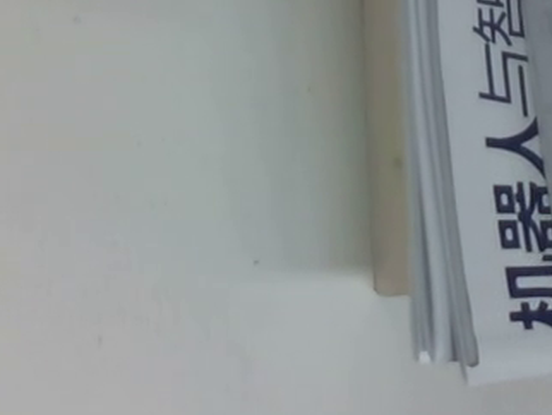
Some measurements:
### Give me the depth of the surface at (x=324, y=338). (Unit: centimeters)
Roughly 30.7 cm.

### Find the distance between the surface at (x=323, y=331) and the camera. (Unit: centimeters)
Roughly 30.7 cm.

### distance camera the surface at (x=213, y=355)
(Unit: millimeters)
Roughly 288 mm.

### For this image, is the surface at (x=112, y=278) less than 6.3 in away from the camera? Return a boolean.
False

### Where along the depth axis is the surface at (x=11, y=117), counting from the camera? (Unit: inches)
Roughly 10.6 in.

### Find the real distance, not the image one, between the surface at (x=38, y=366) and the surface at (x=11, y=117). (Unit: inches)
Roughly 2.5 in.

